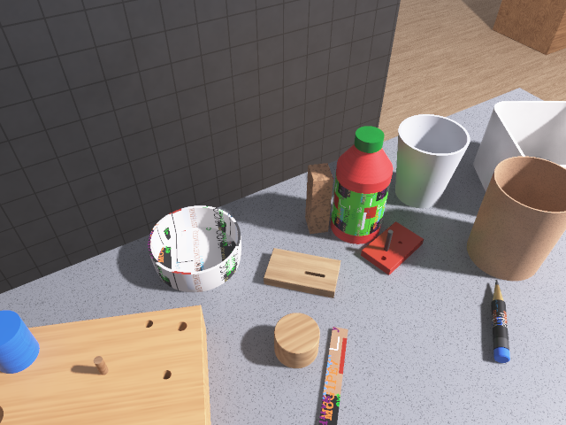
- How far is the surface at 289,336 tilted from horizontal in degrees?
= 0
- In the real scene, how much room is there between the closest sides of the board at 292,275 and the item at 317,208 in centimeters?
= 4.1
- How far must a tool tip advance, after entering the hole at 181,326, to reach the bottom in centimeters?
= 0.9
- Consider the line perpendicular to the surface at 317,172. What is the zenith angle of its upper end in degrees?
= 0
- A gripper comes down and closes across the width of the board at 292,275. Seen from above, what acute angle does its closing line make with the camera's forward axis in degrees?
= 14
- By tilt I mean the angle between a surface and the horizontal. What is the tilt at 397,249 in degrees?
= 1
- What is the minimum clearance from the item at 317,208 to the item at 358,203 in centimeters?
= 0.5
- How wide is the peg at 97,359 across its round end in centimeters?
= 0.7
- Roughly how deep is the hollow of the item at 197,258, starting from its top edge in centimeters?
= 3.2
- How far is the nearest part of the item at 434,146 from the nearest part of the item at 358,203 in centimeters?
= 3.6
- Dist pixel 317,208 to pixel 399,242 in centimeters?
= 10.7
